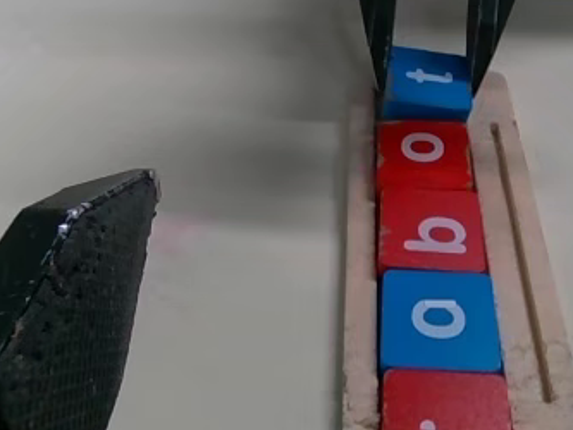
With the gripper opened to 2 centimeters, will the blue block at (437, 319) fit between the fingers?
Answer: No
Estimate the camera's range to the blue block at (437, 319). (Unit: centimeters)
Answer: 18.2 centimeters
